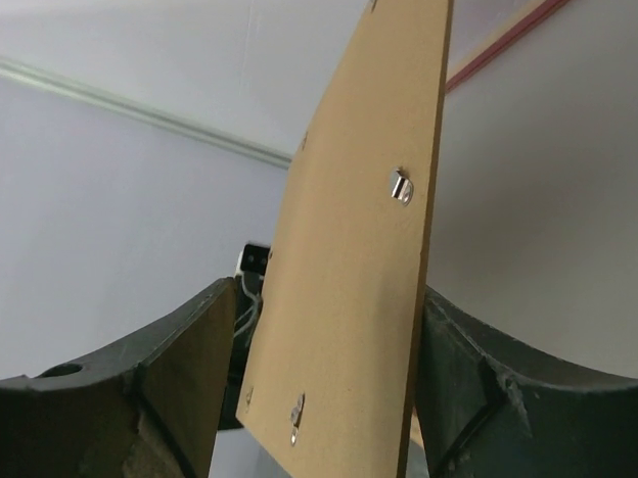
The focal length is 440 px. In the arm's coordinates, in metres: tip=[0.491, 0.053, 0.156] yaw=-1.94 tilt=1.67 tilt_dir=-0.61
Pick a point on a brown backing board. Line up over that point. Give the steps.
Brown backing board: at (334, 345)
Where the gripper would land: (356, 297)
Offset right in the image: about -0.021 m
Offset up in the image: about -0.005 m
Image right, in the arm's axes = (cos(yaw), sin(yaw)) = (cos(-1.94), sin(-1.94)) = (-0.361, -0.933)
Image up, in the arm's axes = (-sin(yaw), cos(yaw)) = (0.933, -0.361)
Move = offset right * image right + offset up * image up = -0.021 * (-0.361, -0.933) + (-0.005) * (0.933, -0.361) = (0.003, 0.021) m
Goal = tip + move = (0.491, 0.053) + (0.003, 0.021) = (0.494, 0.074) m
Distance to move = sqrt(0.003^2 + 0.021^2) = 0.021 m
Lined up before moving (within 0.02 m)? 0.021 >= 0.02, so no
